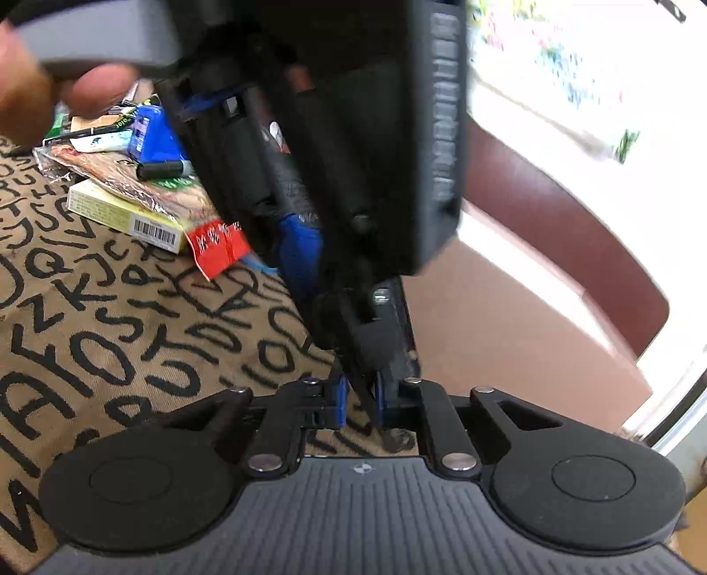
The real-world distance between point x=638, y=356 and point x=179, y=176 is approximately 706 millimeters.
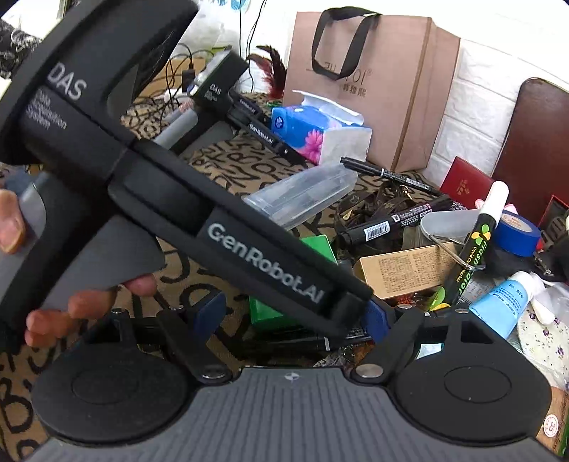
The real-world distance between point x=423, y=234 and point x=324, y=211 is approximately 111 millimeters.
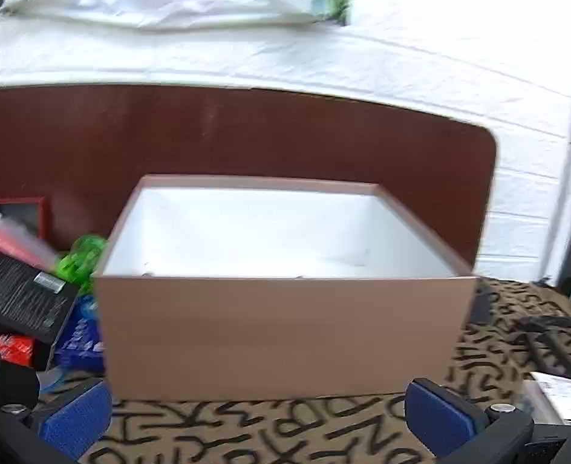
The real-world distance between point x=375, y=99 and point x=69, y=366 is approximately 498 millimeters.
